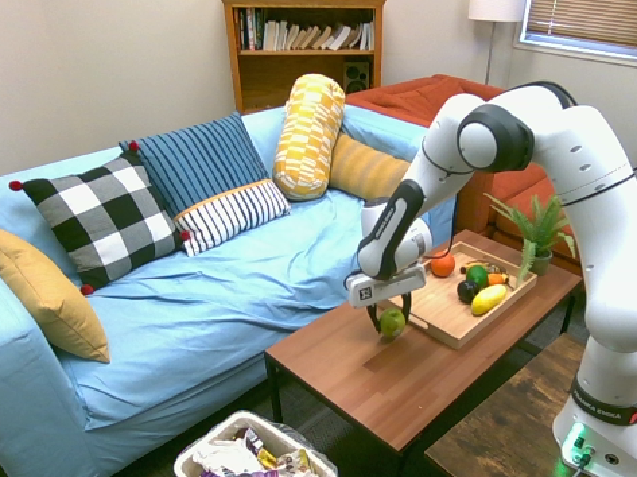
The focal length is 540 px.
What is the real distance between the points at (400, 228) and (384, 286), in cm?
29.0
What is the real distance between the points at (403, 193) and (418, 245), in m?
0.174
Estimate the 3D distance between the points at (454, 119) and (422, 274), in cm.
48.2
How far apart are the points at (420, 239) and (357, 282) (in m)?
0.204
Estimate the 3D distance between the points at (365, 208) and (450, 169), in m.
0.281
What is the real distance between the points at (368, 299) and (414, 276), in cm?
12.6
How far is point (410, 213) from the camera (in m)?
1.001
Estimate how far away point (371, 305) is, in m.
1.314
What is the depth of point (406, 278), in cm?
130.9
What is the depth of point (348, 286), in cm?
127.5
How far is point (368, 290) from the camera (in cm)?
128.6
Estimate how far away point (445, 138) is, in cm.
92.2
